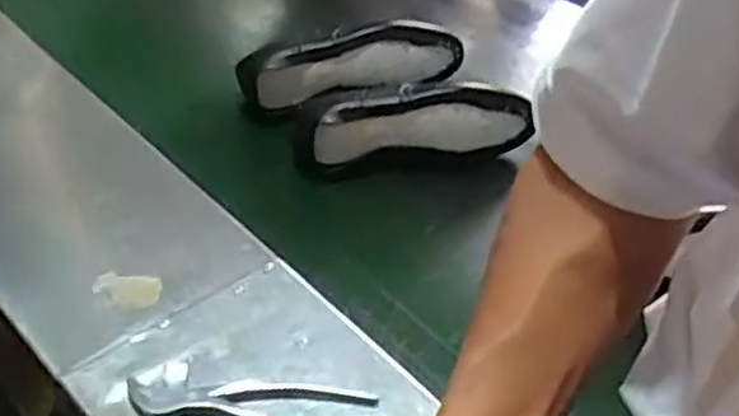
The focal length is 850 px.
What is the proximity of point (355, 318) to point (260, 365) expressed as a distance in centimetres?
11.3

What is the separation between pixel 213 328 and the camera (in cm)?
74.5

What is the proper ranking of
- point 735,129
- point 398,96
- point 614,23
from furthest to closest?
point 398,96 > point 614,23 > point 735,129

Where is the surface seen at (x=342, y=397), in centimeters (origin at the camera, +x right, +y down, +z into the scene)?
(-2.2, 15.4, 69.2)

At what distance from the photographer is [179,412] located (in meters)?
0.67

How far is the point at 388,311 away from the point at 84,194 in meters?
0.33

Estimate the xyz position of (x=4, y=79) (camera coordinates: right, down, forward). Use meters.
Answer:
(-0.518, -0.182, 1.224)

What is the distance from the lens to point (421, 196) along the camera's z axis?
954 mm

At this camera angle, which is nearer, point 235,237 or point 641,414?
point 641,414

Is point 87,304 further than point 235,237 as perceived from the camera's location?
No

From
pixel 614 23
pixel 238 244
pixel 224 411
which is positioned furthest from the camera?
pixel 238 244

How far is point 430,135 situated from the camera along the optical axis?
96.8 cm

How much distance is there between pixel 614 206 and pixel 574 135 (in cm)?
3.9

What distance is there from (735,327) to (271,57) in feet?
2.54

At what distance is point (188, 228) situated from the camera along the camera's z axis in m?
0.85

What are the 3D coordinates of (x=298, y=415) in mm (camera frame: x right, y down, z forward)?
(-57, 166, 680)

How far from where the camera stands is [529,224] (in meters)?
0.41

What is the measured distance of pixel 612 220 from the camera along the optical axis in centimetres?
39.8

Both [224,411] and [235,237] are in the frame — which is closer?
[224,411]

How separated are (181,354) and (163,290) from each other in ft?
0.26

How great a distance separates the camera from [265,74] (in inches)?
39.27

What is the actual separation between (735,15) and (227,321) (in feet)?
1.78

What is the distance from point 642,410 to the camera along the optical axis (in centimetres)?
38.6
